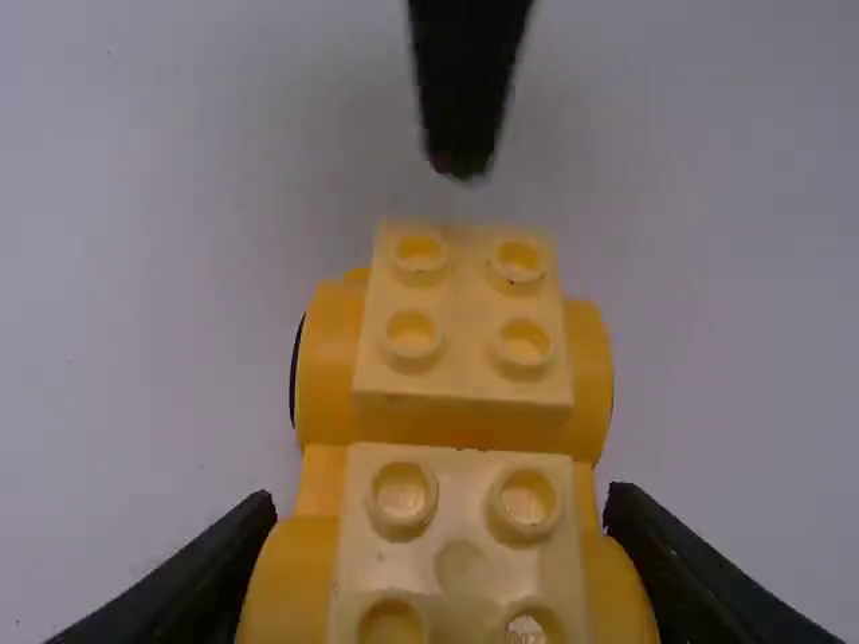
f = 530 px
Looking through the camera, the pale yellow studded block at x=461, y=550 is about 7 cm away.
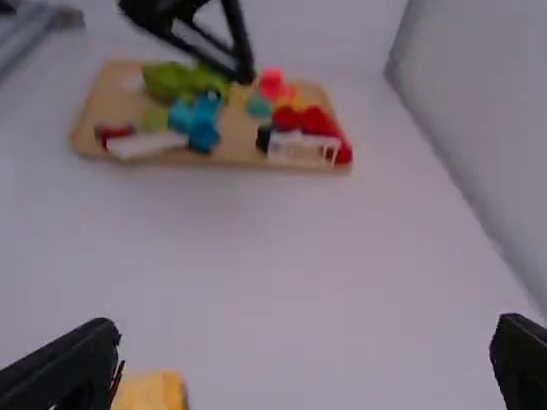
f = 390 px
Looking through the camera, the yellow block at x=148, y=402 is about 25 cm away.
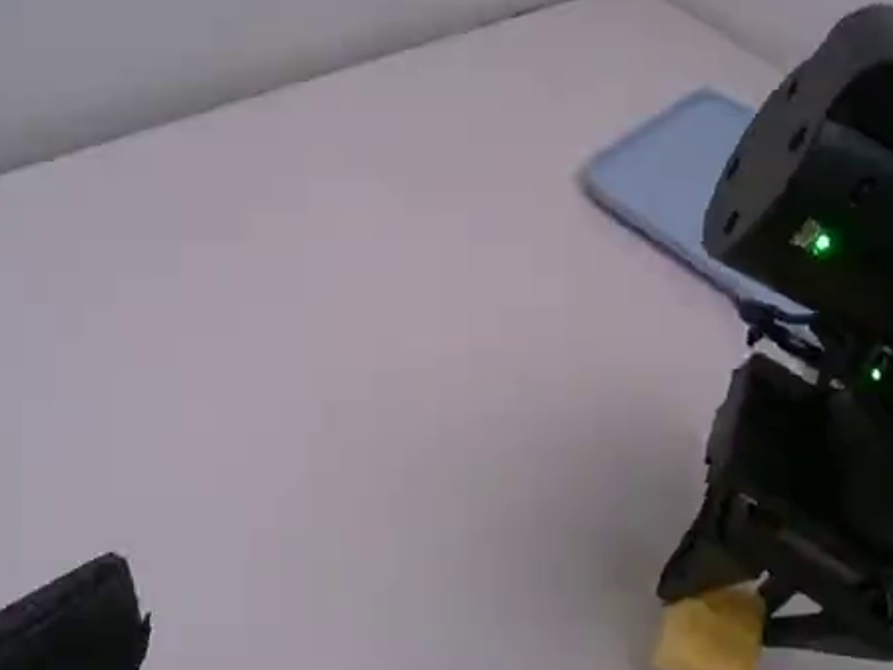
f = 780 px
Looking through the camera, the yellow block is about 30 cm away.
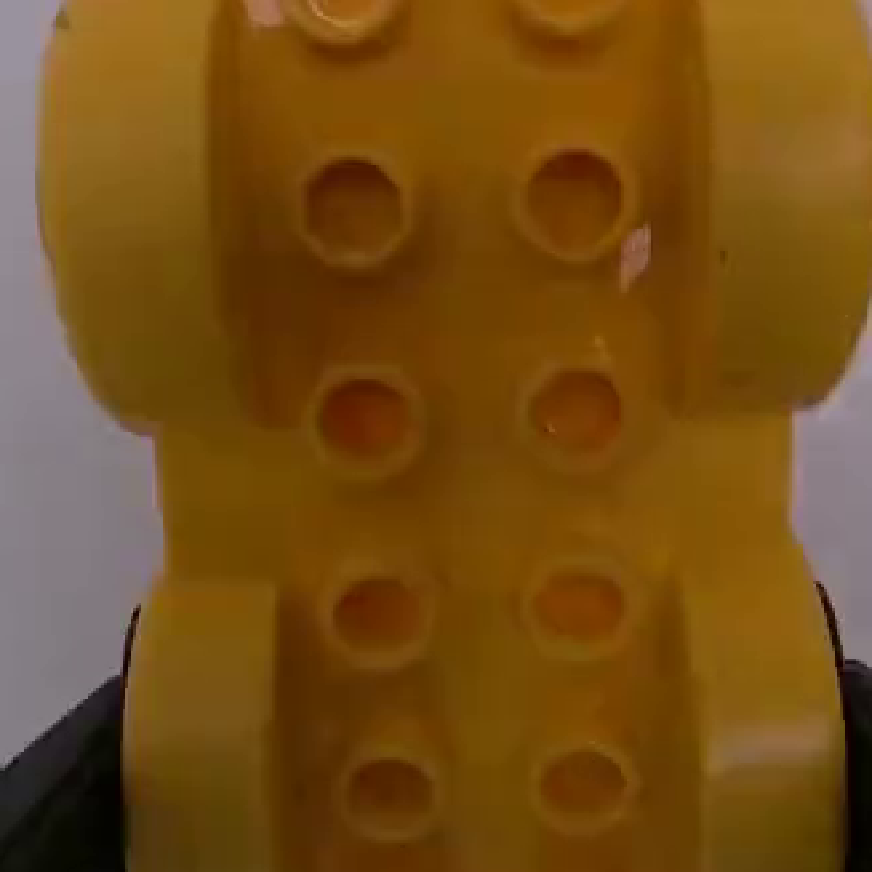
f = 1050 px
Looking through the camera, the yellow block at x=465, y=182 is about 8 cm away.
